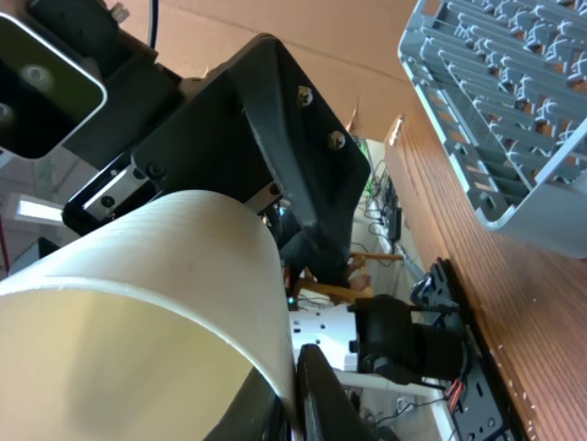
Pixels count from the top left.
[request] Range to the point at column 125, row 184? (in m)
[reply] 0.164 m.
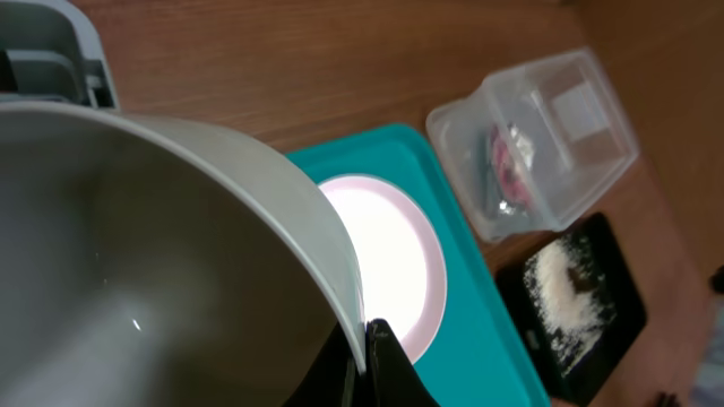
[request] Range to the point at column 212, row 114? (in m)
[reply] 0.326 m.
